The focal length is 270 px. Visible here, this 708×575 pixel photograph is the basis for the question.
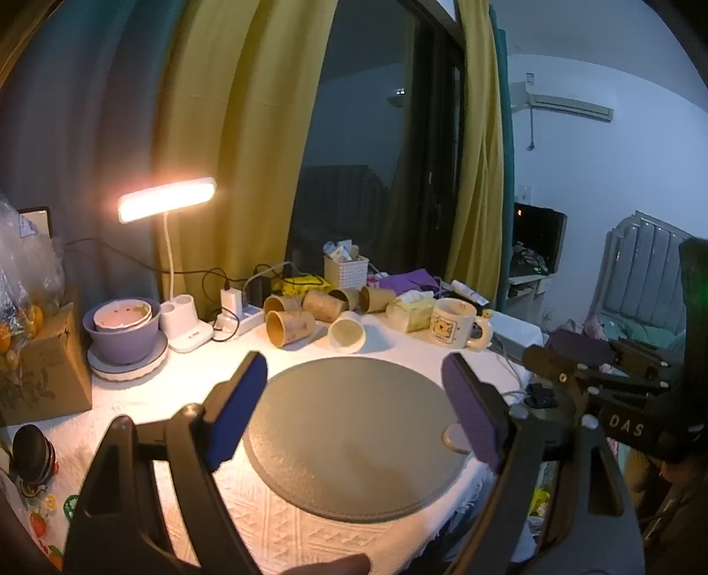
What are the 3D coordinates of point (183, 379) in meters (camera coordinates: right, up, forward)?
(-0.275, -0.151, 0.363)

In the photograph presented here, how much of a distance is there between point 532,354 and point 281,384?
359 millimetres

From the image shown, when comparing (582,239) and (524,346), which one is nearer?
(524,346)

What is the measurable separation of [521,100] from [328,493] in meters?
2.70

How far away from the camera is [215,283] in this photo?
1.748 feet

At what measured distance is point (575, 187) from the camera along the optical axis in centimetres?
152.5

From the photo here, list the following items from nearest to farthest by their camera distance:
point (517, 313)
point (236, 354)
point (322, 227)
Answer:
point (236, 354), point (322, 227), point (517, 313)

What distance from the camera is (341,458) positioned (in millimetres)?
275

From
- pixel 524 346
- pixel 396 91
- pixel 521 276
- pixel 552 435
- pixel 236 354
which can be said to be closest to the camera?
pixel 552 435

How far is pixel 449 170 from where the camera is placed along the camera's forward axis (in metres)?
1.19

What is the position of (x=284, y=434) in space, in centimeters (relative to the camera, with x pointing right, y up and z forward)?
(-8.6, -18.8, 30.2)

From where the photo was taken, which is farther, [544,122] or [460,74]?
[544,122]

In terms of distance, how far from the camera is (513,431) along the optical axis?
0.07 meters

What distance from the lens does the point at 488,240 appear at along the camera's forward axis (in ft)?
3.97

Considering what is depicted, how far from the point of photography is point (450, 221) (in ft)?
4.06

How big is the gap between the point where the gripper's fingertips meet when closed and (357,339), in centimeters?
39.1

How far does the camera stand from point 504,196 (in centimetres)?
115.8

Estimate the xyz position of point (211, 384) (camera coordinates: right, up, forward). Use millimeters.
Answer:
(-223, -155, 371)

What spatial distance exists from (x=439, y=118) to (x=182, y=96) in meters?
1.20

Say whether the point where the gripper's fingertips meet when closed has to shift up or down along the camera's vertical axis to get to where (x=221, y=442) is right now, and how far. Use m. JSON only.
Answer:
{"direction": "down", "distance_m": 0.018}

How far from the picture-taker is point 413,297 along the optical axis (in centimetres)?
63.4

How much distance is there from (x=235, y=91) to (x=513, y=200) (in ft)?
4.26

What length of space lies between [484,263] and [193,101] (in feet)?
4.32

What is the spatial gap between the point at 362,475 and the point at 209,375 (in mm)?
290

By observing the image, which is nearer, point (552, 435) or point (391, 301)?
point (552, 435)

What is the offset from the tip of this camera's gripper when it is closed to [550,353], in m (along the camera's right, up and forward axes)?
(0.125, -0.007, 0.003)

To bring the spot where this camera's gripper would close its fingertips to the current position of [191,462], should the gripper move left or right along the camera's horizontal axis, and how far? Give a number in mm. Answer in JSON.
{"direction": "left", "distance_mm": 44}
